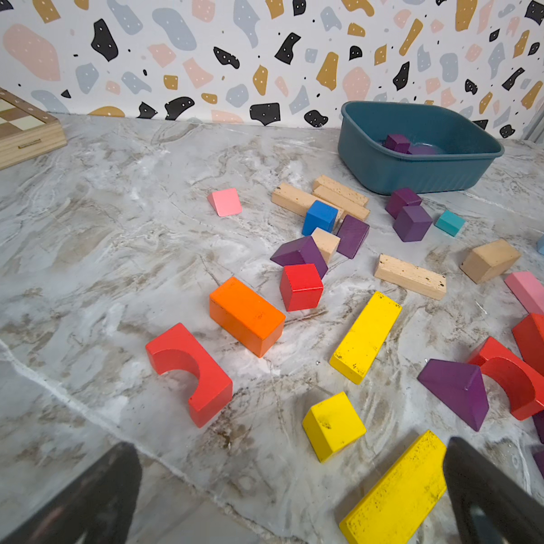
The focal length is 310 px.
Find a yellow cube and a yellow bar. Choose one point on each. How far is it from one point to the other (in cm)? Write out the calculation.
Yellow cube: pixel (334, 427), depth ≈ 19.1 cm
Yellow bar: pixel (358, 348), depth ≈ 24.7 cm
Offset in the image plane ≈ 4.4 cm
Depth offset = 24.7 − 19.1 = 5.6 cm
Total distance = √(offset in the image plane² + depth offset²) = √(4.4² + 5.6²) = 7.1 cm
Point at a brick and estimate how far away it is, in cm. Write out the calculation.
Location: (247, 316)
Opposite edges: (230, 333), (260, 297)
Size in the image = √((260 − 230)² + (333 − 297)²) = 47 px
Actual size ≈ 3.7 cm
Distance = focal length × actual size ÷ size in the image = 310 × 3.7 ÷ 47 = 24.4 cm
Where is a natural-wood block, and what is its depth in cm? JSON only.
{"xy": [492, 257], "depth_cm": 34.0}
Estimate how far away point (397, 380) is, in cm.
25.4
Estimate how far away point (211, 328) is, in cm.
25.0
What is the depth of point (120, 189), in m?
0.336
